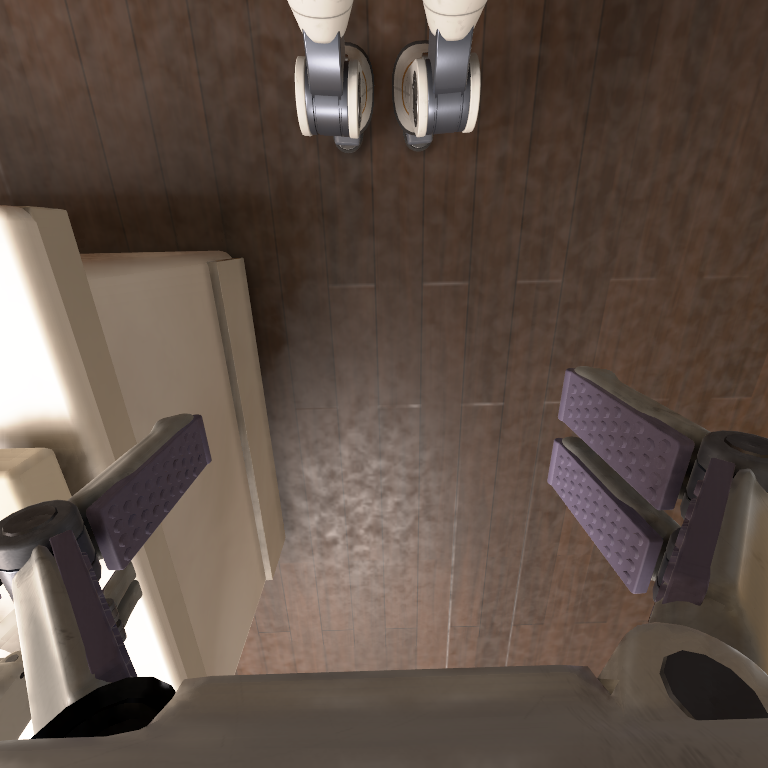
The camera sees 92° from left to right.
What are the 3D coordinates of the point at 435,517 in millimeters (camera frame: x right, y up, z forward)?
(183, -474, 1321)

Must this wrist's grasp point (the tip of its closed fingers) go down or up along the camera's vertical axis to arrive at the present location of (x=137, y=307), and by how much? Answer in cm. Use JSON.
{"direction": "up", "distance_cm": 13.7}

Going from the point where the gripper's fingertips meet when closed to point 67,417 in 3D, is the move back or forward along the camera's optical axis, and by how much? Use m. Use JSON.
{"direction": "forward", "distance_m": 0.217}

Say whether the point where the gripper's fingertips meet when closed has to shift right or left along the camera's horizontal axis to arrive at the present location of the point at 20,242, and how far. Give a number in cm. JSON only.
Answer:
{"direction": "left", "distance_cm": 28.8}

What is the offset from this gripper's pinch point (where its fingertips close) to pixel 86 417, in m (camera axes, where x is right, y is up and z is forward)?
(-0.283, -0.015, 0.225)

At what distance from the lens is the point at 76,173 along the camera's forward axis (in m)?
0.919

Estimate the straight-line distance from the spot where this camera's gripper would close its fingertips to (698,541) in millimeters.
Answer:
89

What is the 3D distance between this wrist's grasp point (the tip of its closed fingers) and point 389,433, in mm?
1076

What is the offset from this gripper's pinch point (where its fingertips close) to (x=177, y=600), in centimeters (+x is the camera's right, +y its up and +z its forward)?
(-27.6, -27.4, 36.9)

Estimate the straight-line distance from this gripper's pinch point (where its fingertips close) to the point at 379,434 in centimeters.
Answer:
107.7

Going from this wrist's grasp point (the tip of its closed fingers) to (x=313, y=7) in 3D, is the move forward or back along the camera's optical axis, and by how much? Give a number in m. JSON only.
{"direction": "forward", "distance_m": 0.288}

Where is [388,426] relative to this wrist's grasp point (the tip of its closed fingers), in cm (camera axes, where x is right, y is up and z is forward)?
(1.5, -11.9, 105.7)

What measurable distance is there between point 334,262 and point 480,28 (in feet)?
1.989

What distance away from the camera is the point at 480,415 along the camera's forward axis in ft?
3.862

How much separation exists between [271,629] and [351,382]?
44.73 inches

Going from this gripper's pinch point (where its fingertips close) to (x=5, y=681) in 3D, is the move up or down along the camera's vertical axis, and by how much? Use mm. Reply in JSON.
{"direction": "down", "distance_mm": 200}

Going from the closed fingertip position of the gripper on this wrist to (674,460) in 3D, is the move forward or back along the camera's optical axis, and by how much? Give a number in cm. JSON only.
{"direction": "back", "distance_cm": 5.1}

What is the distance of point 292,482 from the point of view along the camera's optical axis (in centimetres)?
125.9

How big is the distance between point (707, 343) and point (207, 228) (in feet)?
4.766

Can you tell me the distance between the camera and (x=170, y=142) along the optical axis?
0.898 m
